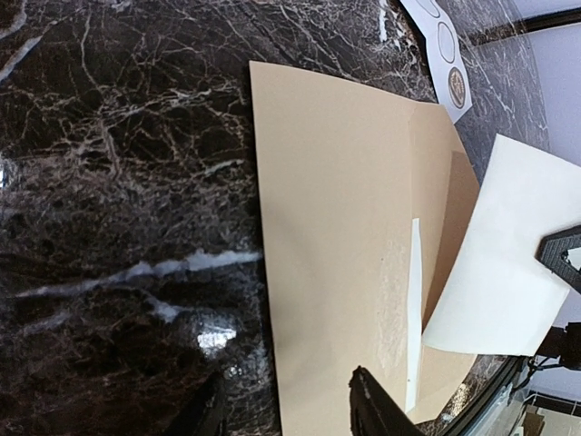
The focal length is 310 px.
### Which way should the white strip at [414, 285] slide to get farther from the centre of the photo, left or right?
right

### Pushing the white strip from its left side in the image, would it travel toward the edge or the middle of the photo?
the edge

### If the goal is to get the small white sticker card at [432, 22] farther from the photo's vertical midline, should I tap its right or left side?
left

### Suppose I mirror this picture across its horizontal axis. Would the small white sticker card at [432, 22] then appear on the right or left?
right

